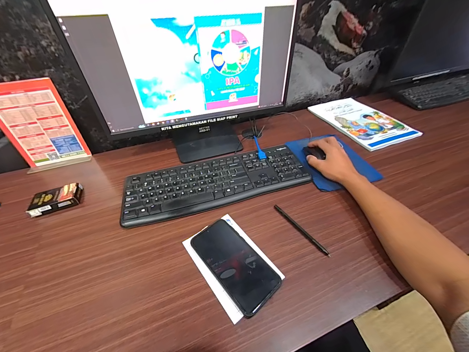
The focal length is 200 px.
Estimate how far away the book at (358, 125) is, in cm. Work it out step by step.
Edge pixels: (308, 107), (422, 134)
Actual span across the view ≈ 40.9 cm
Apparent span = sqrt((422 - 308)^2 + (134 - 107)^2) = 117 px
Depth = focal length * actual span / apparent span = 200 * 40.9 / 117 = 69.9 cm
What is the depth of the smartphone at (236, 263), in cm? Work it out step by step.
Edge pixels: (208, 226), (266, 302)
Actual span across the view ≈ 16.7 cm
Apparent span = sqrt((266 - 208)^2 + (302 - 226)^2) = 96 px
Depth = focal length * actual span / apparent span = 200 * 16.7 / 96 = 34.8 cm
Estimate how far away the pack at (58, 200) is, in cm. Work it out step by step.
Edge pixels: (27, 207), (83, 191)
Actual span across the view ≈ 13.2 cm
Apparent span = sqrt((83 - 27)^2 + (207 - 191)^2) = 58 px
Depth = focal length * actual span / apparent span = 200 * 13.2 / 58 = 45.5 cm
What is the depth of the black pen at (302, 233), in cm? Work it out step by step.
Edge pixels: (274, 205), (330, 256)
Actual span across the view ≈ 15.0 cm
Apparent span = sqrt((330 - 274)^2 + (256 - 205)^2) = 76 px
Depth = focal length * actual span / apparent span = 200 * 15.0 / 76 = 39.5 cm
